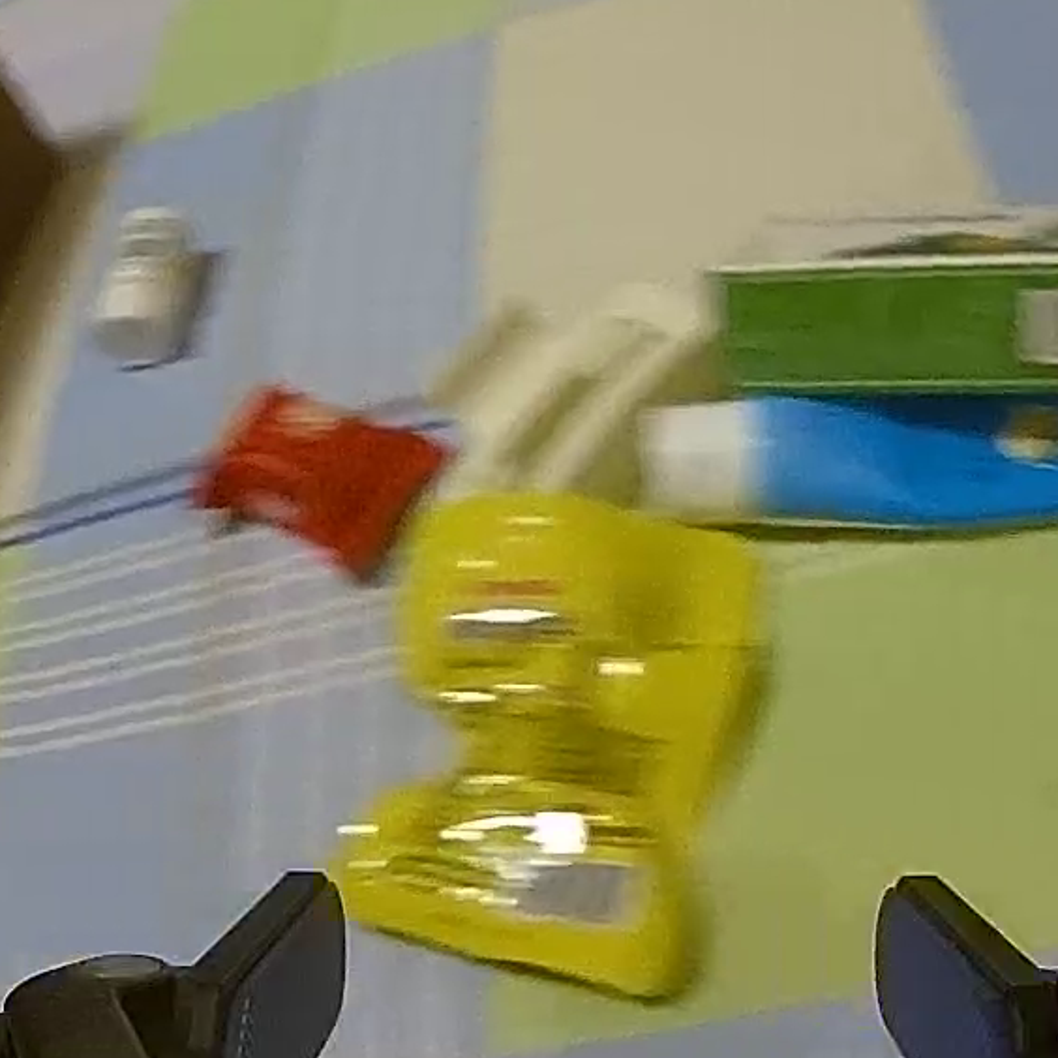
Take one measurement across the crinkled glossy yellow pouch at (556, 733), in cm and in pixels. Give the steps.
Physical size ≈ 10.2 cm
Edges: (505, 963), (607, 505)
Size in pixels = √((607 - 505)² + (963 - 505)²) = 469 px
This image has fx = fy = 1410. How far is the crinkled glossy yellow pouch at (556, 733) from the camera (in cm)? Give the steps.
Depth = focal length · physical size / size in pixels = 1410 · 10.2 / 469 = 30.7 cm
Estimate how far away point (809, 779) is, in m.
0.287
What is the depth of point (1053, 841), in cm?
26.4
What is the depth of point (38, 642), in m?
0.370
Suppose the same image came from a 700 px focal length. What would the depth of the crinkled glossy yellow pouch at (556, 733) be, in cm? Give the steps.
Depth = focal length · physical size / size in pixels = 700 · 10.2 / 469 = 15.2 cm
